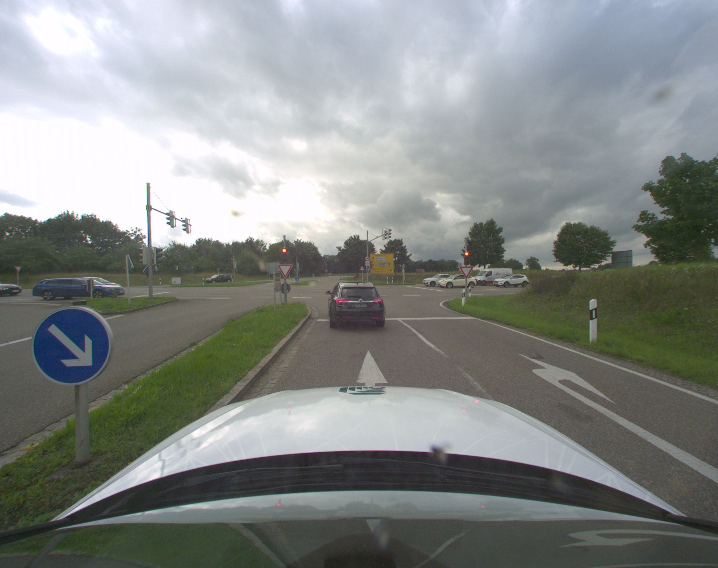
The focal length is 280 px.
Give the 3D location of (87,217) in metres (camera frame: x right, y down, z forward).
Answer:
(-54.45, -13.23, 56.15)

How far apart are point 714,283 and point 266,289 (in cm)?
2956

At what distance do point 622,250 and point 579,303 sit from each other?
5475 cm

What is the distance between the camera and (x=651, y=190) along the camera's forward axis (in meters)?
15.1

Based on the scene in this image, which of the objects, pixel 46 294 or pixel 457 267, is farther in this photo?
pixel 46 294

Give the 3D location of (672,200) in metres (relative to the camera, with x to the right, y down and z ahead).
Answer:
(15.42, -4.06, 13.80)

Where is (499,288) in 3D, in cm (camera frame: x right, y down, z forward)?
(1597, 49, 3211)

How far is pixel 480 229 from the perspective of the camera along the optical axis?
51.0 m

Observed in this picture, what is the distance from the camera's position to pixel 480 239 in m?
50.1

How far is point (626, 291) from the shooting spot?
32.2 feet

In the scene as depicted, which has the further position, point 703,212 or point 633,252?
point 633,252

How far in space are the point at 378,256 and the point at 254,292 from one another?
19726mm

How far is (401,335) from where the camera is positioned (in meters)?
7.81

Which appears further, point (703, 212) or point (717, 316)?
point (703, 212)

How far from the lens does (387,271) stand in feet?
134

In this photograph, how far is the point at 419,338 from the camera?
24.2ft

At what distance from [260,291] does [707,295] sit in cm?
2718

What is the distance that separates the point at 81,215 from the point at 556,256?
97208mm

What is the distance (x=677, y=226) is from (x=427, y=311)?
12947 millimetres

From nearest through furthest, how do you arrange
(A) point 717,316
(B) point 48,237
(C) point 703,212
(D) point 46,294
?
(A) point 717,316
(C) point 703,212
(D) point 46,294
(B) point 48,237

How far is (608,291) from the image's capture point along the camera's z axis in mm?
10480

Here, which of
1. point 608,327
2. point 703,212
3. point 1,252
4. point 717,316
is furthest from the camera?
point 1,252

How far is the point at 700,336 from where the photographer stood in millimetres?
6436
